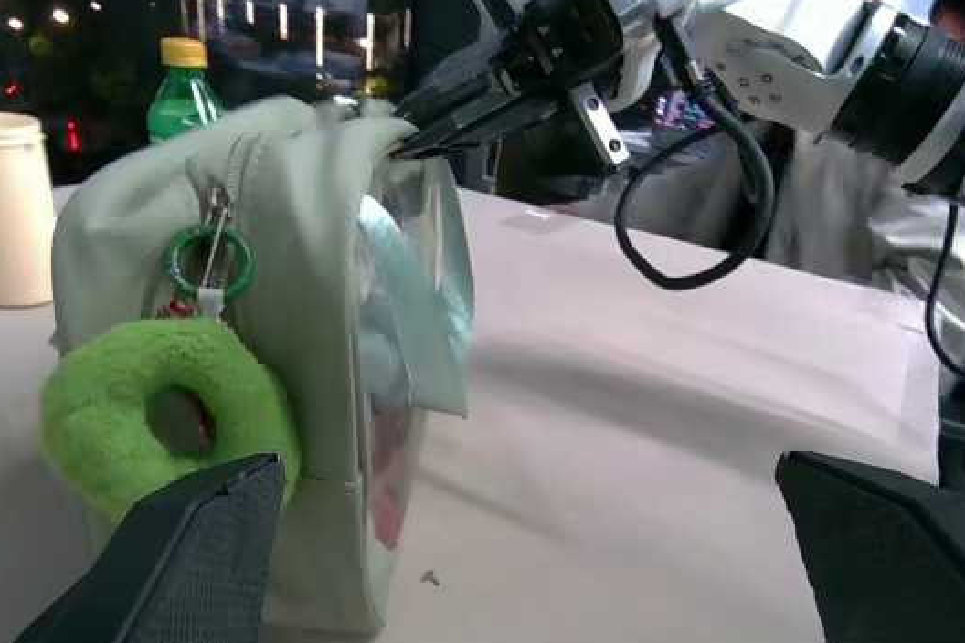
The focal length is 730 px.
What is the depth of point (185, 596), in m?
0.069
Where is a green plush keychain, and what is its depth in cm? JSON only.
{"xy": [103, 444], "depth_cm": 16.5}
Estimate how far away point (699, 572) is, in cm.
29.8
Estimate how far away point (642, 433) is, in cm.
39.6
